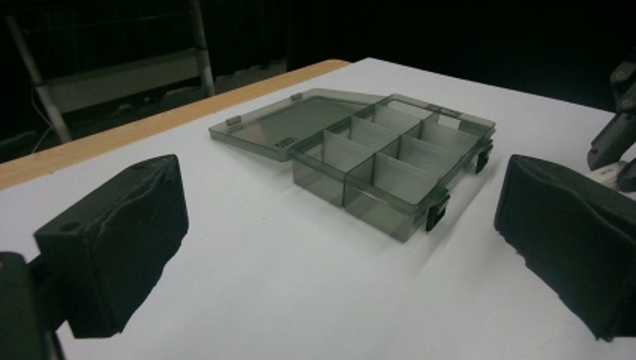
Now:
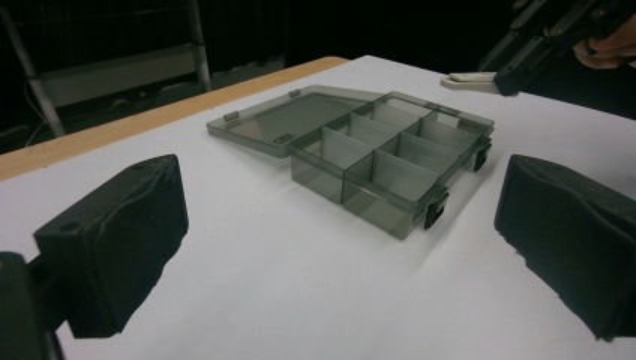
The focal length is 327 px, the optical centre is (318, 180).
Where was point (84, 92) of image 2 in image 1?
[90, 97]
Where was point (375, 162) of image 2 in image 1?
[376, 165]
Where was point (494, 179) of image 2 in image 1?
[495, 180]
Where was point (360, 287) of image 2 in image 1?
[362, 290]
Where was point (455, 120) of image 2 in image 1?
[456, 122]
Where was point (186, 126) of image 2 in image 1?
[189, 131]
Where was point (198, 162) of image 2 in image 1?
[201, 167]
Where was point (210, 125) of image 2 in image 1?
[213, 129]
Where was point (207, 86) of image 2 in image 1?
[211, 90]
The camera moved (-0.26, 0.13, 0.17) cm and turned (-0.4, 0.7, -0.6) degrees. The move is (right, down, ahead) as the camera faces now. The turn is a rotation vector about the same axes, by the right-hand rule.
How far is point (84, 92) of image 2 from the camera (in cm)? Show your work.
In image 1: (90, 97)
Lens distortion: small
With the camera's turn undone = (90, 97) rotated by (0.4, -0.7, 0.6) degrees = (84, 91)
Disparity in y = 91 − 92 = -1 px, too small to triangulate
Estimated depth ≈ 144.8 cm
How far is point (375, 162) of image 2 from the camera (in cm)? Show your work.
In image 1: (376, 165)
Lens distortion: small
With the camera's turn undone = (376, 165) rotated by (0.4, -0.7, 0.6) degrees = (372, 163)
Disparity in x = 372 − 375 = -3 px, too small to triangulate
Estimated depth ≈ 30.4 cm
